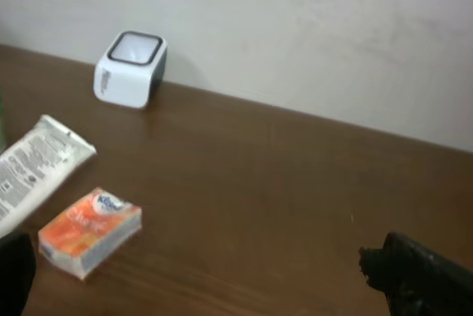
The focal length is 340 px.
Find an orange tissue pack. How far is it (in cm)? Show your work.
Position in the image: (97, 223)
Edge pixels: (52, 263), (122, 200)
Size in the image = √((122 − 52)² + (263 − 200)²) = 94 px
True size ≈ 7.7 cm
Depth = focal length × true size ÷ size in the image = 340 × 7.7 ÷ 94 = 27.9 cm
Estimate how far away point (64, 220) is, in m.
0.29
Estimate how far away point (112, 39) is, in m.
0.64
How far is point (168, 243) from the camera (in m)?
0.32
